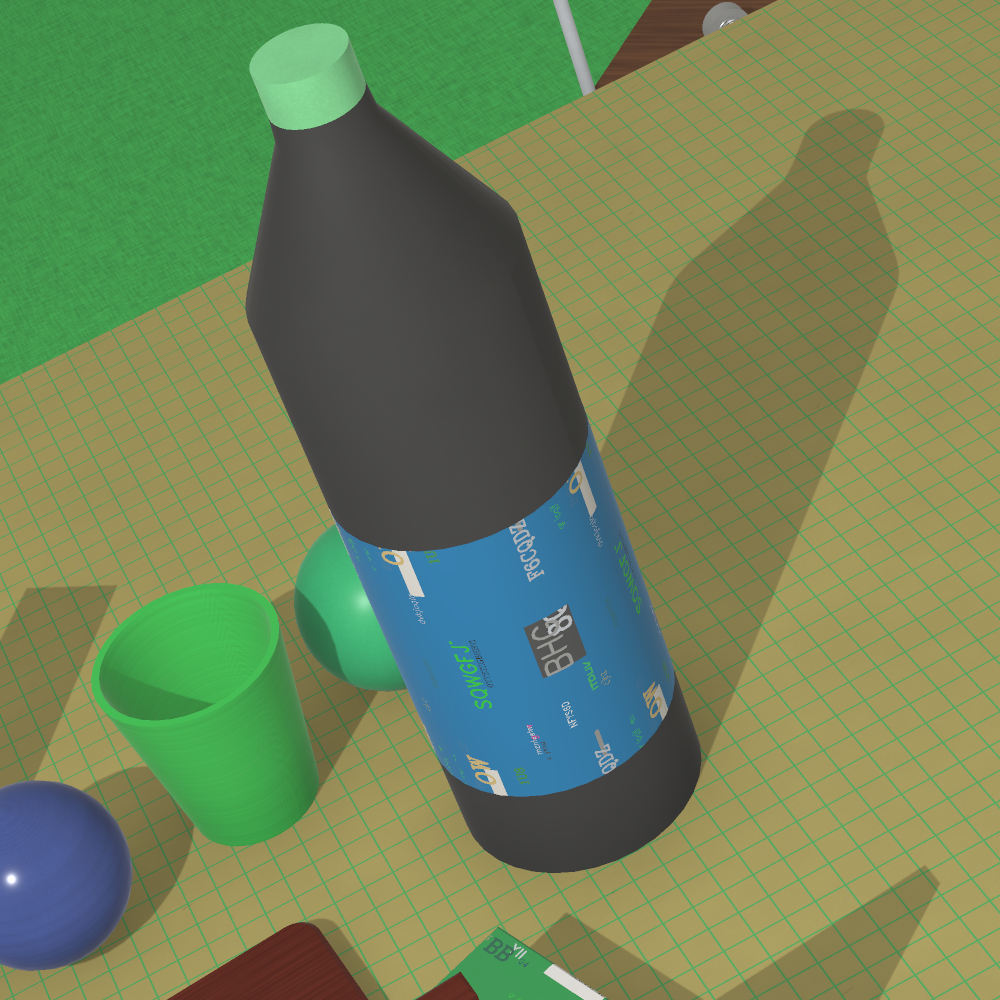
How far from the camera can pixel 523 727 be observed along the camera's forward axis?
91.5 centimetres

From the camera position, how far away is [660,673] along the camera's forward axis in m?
0.943

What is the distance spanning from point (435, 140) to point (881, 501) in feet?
6.420

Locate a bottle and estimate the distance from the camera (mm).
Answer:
(462, 472), 846 mm

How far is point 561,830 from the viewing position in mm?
948

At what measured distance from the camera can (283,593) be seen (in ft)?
3.662

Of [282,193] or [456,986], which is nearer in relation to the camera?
[456,986]

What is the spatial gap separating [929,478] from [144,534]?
13.07 inches

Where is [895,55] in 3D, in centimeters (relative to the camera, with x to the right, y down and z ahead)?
(18.1, -20.3, 127.7)

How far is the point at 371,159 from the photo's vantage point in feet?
2.643

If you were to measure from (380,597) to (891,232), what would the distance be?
0.376 metres

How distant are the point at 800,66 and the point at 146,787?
0.476 m

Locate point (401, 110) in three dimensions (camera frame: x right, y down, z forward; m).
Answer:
(-0.107, -0.422, 3.028)

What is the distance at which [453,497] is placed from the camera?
85.1 cm

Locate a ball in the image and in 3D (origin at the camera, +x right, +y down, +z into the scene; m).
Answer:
(58, 875), at (-0.151, 0.128, 0.956)

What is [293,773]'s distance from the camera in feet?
3.296

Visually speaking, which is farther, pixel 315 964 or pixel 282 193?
pixel 315 964

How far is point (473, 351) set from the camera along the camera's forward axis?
824mm

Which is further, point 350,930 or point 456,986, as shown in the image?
point 350,930
